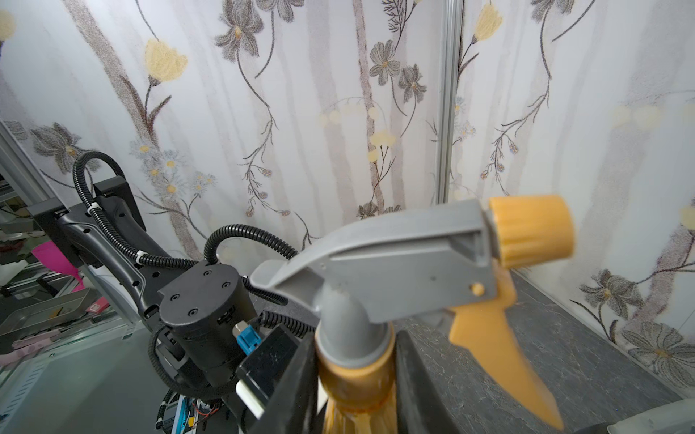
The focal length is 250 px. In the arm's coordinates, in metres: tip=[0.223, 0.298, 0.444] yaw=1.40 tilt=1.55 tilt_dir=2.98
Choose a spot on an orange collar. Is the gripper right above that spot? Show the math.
Orange collar: pixel (357, 378)
Spot straight below the gripper: (353, 350)
Error right in the picture ≈ 0.001 m
Error up in the picture ≈ -0.014 m
Picture right, in the arm's axes = (cos(yaw), sin(yaw)) = (cos(1.40), sin(1.40)) = (0.170, 0.985)
Picture up, in the arm's axes = (-sin(yaw), cos(yaw)) = (-0.985, 0.170)
Move = error right * picture right + error up * picture up = 0.001 * (0.170, 0.985) + (-0.014) * (-0.985, 0.170) = (0.014, -0.001) m
New position = tip + move = (0.223, 0.298) + (0.014, -0.001) = (0.237, 0.297) m
Length of the move = sqrt(0.014^2 + (-0.001)^2) = 0.014 m
Lined up (within 0.02 m)? 0.014 < 0.02, so yes
